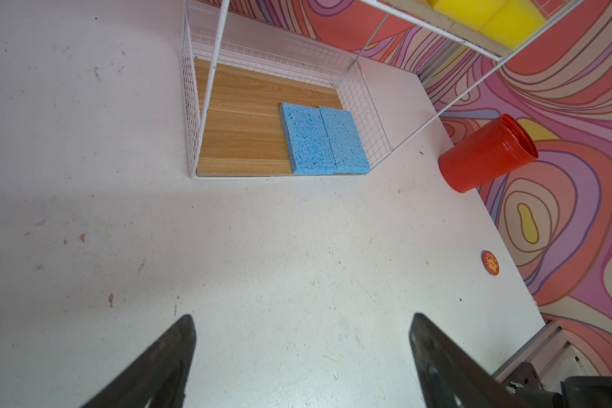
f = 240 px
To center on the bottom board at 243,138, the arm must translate left.
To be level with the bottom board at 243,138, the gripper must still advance 29 centimetres.
